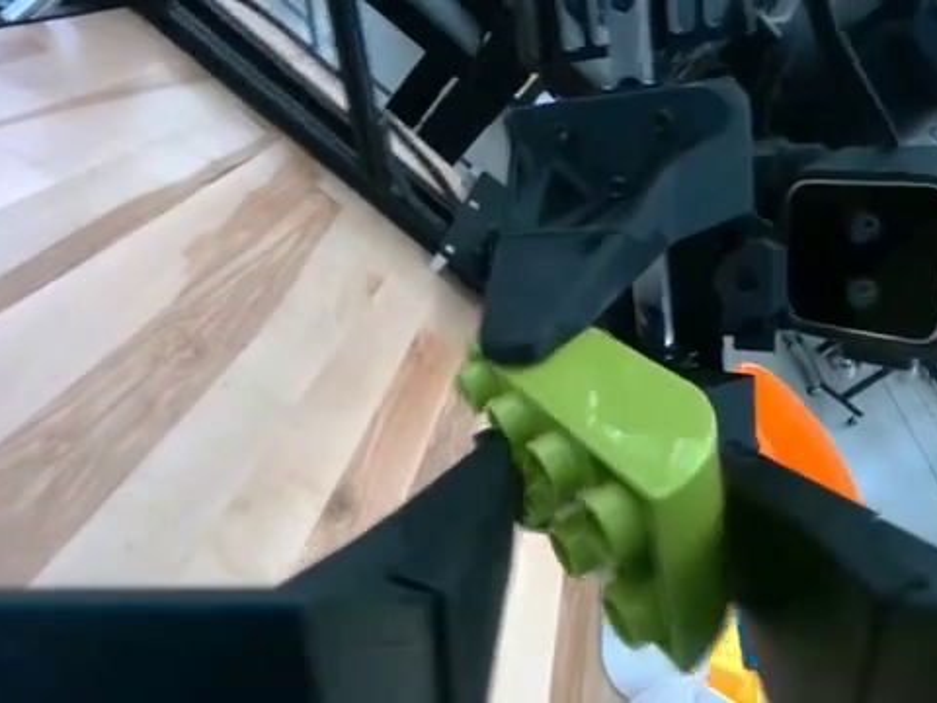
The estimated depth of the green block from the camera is 9.2 centimetres.
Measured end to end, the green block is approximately 5.0 centimetres.
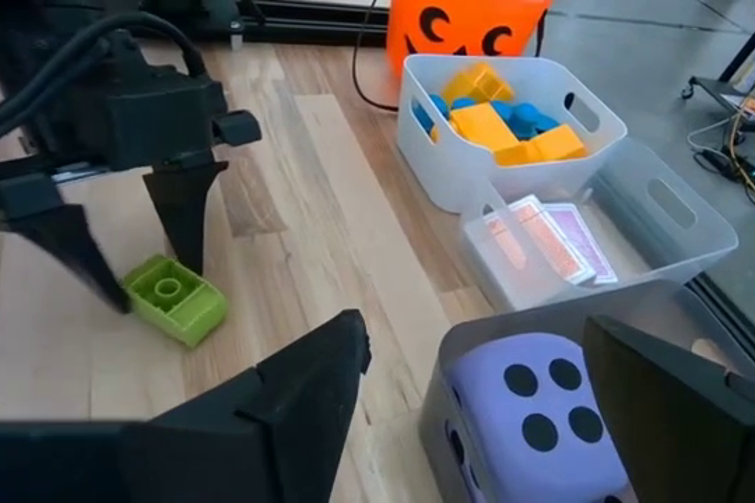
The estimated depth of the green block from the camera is 27.1 centimetres.
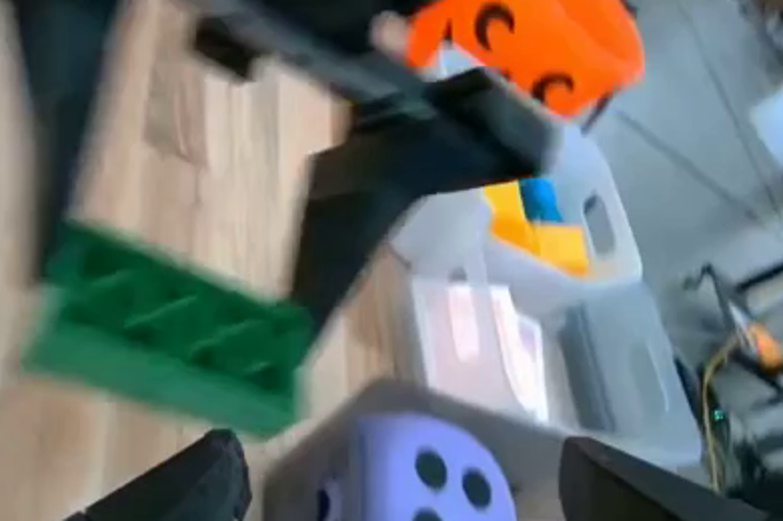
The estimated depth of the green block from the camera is 14.7 centimetres.
